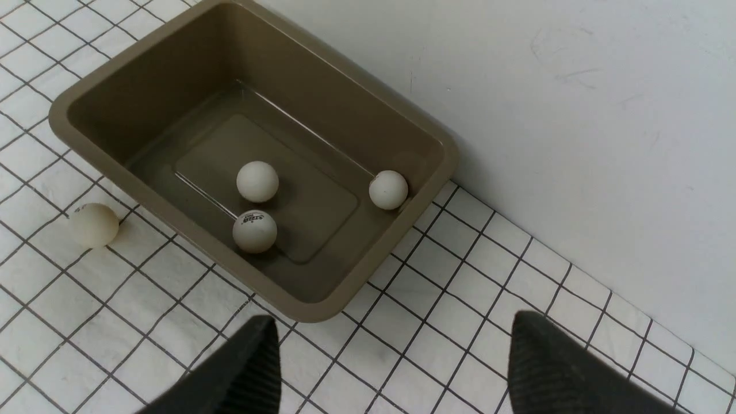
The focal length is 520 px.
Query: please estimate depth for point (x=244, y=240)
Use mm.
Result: roughly 479 mm
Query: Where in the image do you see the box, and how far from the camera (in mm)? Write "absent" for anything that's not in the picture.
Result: (x=173, y=74), 526 mm
